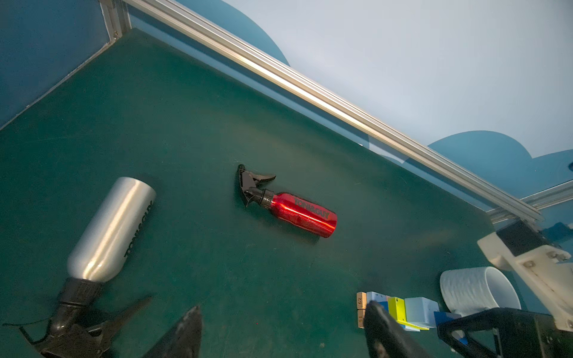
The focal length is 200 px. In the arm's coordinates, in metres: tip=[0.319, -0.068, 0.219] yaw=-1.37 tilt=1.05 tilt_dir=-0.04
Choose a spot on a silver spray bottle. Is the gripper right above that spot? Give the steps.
Silver spray bottle: pixel (112, 228)
Going straight down, the gripper lands at: (216, 321)
Offset right in the picture ≈ -0.129 m
Offset up in the picture ≈ 0.081 m
Picture right, in the arm's axes = (cos(yaw), sin(yaw)) = (cos(-1.37), sin(-1.37)) = (0.199, -0.980)
Picture up, in the arm's axes = (-sin(yaw), cos(yaw)) = (0.980, 0.199)
Move = offset right × picture right + offset up × picture up = -0.129 × (0.199, -0.980) + 0.081 × (0.980, 0.199) = (0.054, 0.143) m
New position = tip + move = (0.319, -0.068) + (0.054, 0.143) = (0.373, 0.075) m
Length of the move = √(0.054² + 0.143²) = 0.153 m
Lined up (within 0.02 m)? 0.153 ≥ 0.02, so no
